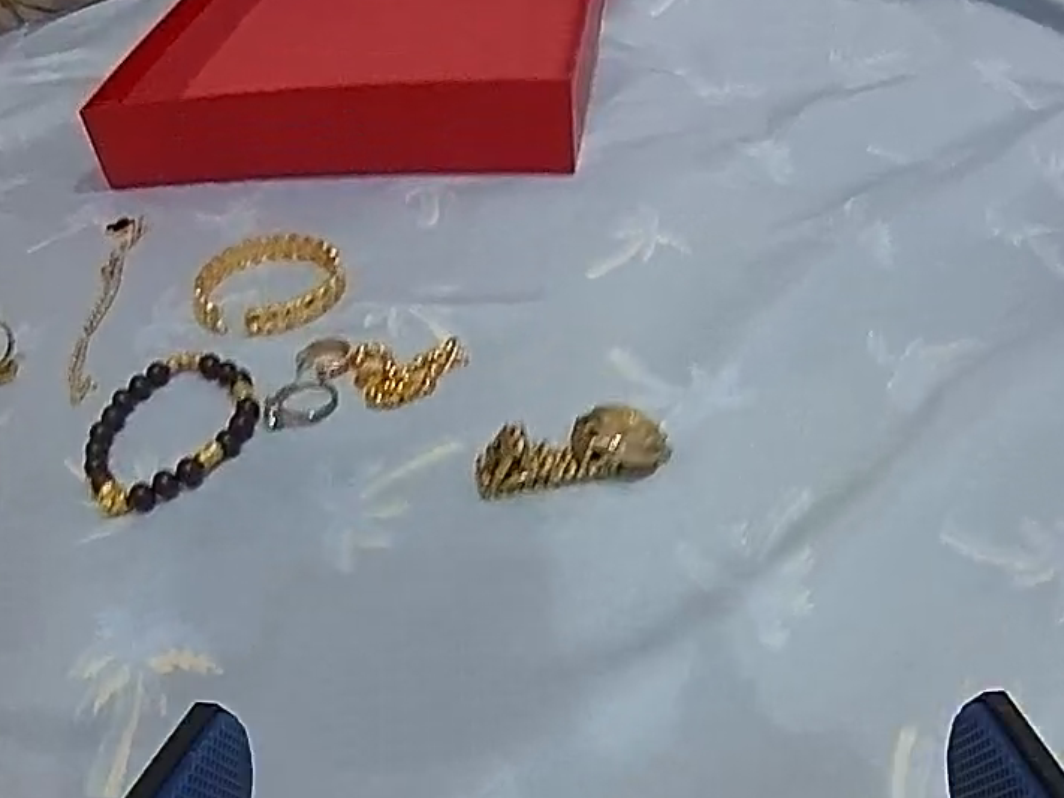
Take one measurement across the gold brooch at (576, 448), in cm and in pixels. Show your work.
Physical size ≈ 5.2 cm
Opposite edges: (478, 462), (667, 436)
Size in the image = √((667 − 478)² + (462 − 436)²) = 191 px
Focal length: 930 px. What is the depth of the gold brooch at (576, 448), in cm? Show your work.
Depth = focal length × physical size ÷ size in the image = 930 × 5.2 ÷ 191 = 25.3 cm
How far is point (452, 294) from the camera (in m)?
0.325
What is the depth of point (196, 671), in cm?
20.5
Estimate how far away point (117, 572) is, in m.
0.227
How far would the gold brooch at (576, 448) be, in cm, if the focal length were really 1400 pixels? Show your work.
Depth = focal length × physical size ÷ size in the image = 1400 × 5.2 ÷ 191 = 38.1 cm
